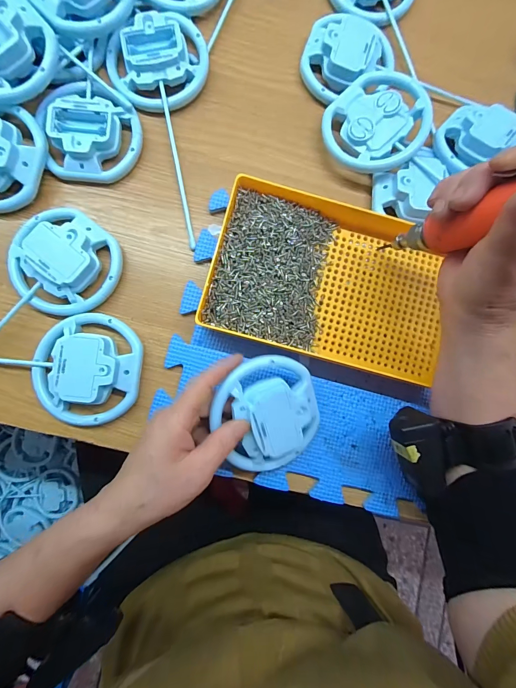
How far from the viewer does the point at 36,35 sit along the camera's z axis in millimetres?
307

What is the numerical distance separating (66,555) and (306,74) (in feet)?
1.61

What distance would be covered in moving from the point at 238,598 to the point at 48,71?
0.55m

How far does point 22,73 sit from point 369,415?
0.47 m

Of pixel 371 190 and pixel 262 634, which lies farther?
pixel 371 190

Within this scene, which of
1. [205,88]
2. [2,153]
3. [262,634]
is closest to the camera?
[262,634]

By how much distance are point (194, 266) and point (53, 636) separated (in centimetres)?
32.7

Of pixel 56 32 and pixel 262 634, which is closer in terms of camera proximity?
pixel 262 634

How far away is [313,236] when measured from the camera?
32.2 cm

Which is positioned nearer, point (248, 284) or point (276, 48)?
point (248, 284)

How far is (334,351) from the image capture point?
31.9 cm

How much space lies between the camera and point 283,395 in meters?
0.27

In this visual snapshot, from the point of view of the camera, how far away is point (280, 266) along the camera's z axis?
0.31 meters

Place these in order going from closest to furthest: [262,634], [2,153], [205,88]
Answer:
[262,634]
[2,153]
[205,88]

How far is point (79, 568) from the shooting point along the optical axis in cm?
23.1

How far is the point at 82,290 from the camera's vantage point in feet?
1.05

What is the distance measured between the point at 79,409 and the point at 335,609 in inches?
12.77

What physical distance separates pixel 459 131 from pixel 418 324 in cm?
21.5

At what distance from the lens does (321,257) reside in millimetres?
324

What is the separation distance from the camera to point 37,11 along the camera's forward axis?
0.31 m

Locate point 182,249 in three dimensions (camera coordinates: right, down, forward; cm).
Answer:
(-7.9, -9.9, 33.8)

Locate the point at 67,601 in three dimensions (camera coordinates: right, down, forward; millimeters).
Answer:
(-146, 197, 249)

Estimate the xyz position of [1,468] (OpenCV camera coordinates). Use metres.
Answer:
(-0.576, 0.279, 0.728)
